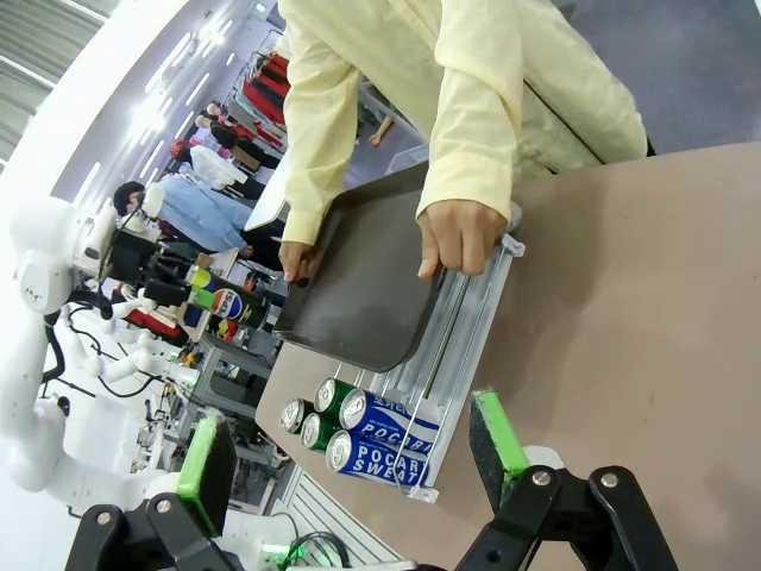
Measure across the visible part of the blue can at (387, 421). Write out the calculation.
Actual size: about 5.1 cm
Opposite edges: (381, 440), (395, 402)
Size in pixels = sqrt((395 - 381)^2 + (440 - 402)^2) = 40 px
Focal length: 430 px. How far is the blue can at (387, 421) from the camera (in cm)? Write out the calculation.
Distance from the camera = focal length * actual size / size in pixels = 430 * 5.1 / 40 = 54.8 cm
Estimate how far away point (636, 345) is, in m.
0.400
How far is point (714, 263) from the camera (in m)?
0.355
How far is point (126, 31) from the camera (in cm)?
319.0
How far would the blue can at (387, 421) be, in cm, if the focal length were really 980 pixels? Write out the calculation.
Distance from the camera = focal length * actual size / size in pixels = 980 * 5.1 / 40 = 125.0 cm
